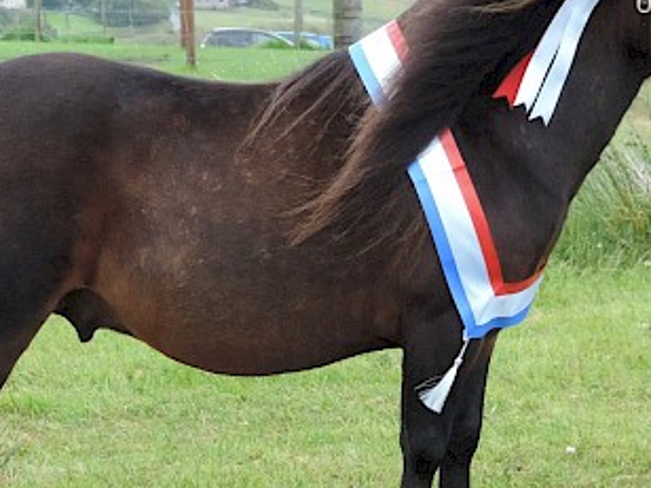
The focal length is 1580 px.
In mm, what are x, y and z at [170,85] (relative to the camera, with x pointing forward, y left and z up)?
(4621, 455, 465)

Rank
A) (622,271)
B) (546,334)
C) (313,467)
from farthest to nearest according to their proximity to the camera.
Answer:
(622,271) > (546,334) > (313,467)

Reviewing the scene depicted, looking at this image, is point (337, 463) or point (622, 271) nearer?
point (337, 463)

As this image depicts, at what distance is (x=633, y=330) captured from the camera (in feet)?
26.3

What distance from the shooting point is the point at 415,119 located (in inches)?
174

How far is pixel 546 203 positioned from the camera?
4519mm

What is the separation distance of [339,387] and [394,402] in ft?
1.13

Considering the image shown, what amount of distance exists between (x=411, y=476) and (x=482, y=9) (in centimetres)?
137

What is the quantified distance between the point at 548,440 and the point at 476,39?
232cm

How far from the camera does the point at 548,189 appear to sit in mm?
4525

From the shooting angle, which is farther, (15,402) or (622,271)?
(622,271)

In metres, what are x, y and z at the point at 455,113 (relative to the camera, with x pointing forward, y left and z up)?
(4.47, -0.37, 0.37)

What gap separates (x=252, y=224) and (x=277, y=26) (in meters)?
31.9

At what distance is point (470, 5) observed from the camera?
451cm

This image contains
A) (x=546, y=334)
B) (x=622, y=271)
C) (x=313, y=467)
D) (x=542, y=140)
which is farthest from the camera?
(x=622, y=271)

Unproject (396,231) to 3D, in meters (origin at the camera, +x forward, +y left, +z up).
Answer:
(4.44, -0.20, 0.04)

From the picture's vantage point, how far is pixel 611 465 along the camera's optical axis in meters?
5.97

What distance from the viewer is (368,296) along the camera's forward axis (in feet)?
14.9

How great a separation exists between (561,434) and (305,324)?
214 cm

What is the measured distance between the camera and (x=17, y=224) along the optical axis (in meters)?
4.40

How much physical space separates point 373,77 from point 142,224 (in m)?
0.78

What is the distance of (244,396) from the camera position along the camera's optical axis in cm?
700
